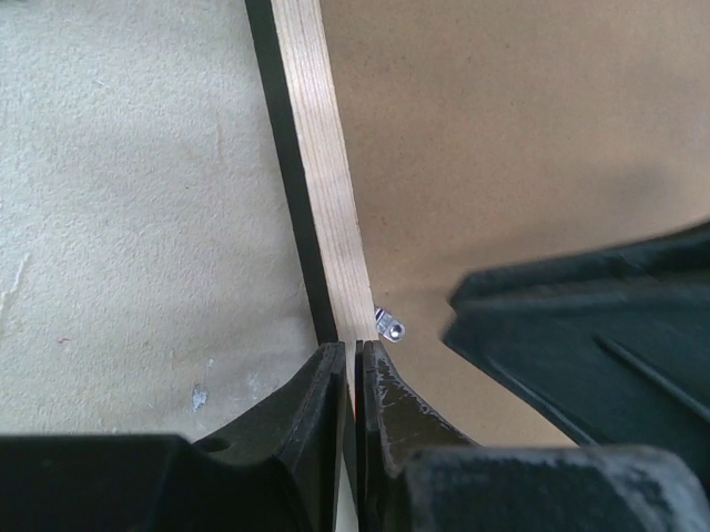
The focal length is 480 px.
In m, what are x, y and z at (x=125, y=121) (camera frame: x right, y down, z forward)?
(-0.065, -0.041, 0.138)

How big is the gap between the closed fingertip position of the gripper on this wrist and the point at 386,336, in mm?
38

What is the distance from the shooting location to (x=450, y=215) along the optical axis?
0.192 metres

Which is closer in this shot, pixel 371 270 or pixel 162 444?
pixel 162 444

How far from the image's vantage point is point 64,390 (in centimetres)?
14.0

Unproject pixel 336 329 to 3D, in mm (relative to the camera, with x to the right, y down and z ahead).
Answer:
(-6, 21, 155)

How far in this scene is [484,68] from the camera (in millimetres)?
191

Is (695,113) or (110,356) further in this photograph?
(695,113)

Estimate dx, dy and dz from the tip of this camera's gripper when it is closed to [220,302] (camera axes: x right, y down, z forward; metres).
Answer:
(-0.043, -0.015, 0.009)

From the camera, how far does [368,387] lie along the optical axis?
4.06 inches

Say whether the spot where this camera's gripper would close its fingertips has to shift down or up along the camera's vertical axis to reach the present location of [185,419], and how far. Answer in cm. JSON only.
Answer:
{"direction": "down", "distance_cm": 2.4}

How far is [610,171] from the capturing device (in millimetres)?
229

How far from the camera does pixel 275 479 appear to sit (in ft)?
0.175

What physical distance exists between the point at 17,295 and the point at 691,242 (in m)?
0.184

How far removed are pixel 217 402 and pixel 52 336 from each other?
0.173 ft

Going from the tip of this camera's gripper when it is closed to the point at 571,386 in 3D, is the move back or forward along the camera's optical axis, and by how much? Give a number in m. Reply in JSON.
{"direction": "back", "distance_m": 0.036}

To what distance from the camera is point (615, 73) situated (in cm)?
22.3

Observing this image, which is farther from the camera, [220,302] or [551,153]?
[551,153]

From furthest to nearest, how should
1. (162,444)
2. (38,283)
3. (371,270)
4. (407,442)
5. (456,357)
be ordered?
(456,357) > (371,270) > (38,283) > (407,442) > (162,444)

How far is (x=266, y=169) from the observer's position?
0.519ft

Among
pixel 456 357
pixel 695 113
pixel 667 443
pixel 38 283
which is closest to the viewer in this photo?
pixel 667 443

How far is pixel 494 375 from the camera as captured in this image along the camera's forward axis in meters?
0.118

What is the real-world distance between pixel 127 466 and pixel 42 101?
13.0 cm

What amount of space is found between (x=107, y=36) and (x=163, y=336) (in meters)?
0.087

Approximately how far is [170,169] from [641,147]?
0.742 ft

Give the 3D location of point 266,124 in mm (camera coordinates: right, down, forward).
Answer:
(-28, -46, 156)

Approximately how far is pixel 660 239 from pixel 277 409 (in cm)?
11.7
